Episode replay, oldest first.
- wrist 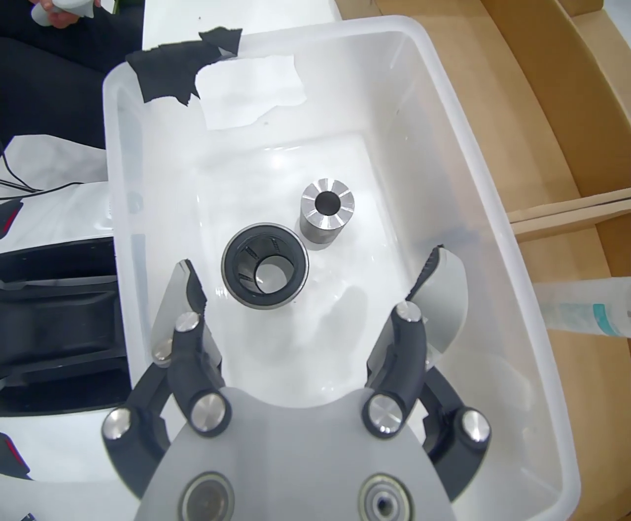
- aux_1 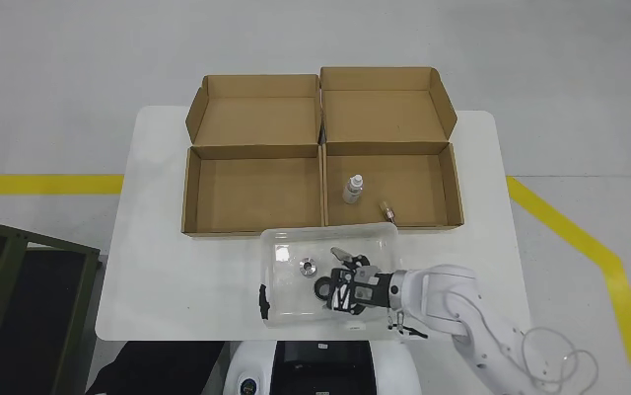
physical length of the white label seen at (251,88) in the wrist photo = 7cm.
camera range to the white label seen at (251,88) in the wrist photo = 16cm.
